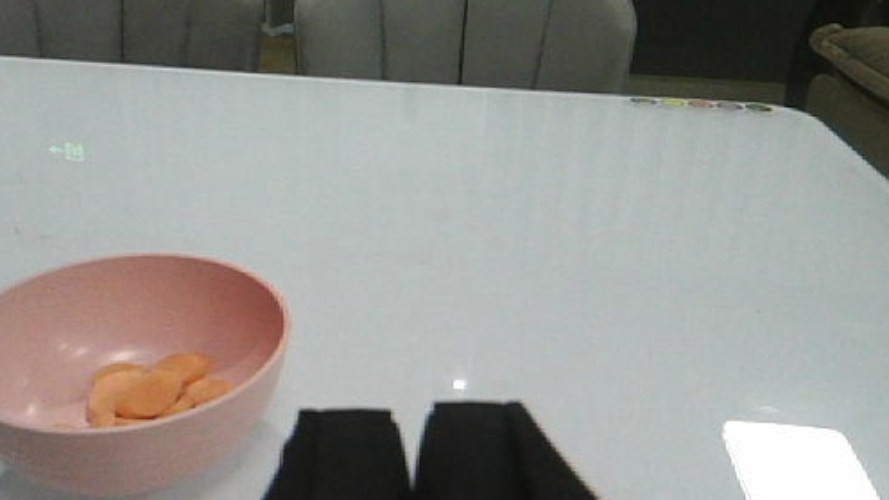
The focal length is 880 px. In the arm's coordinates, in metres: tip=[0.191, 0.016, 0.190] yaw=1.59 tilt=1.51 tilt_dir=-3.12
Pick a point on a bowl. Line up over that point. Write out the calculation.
Bowl: at (24, 357)
Spot straight below the gripper: below the picture
Offset right in the picture ≈ -0.160 m
Offset up in the picture ≈ 0.222 m
Picture right, in the arm's axes = (cos(yaw), sin(yaw)) = (cos(1.59), sin(1.59)) = (-0.019, 1.000)
Picture up, in the arm's axes = (-sin(yaw), cos(yaw)) = (-1.000, -0.019)
Move = offset right × picture right + offset up × picture up = -0.160 × (-0.019, 1.000) + 0.222 × (-1.000, -0.019) = (-0.219, -0.164) m
Goal = tip + move = (0.191, 0.016) + (-0.219, -0.164) = (-0.028, -0.148) m
Distance to move = √((-0.219)² + (-0.164)²) = 0.274 m
Lined up to begin with (within 0.02 m)? 0.274 ≥ 0.02, so no
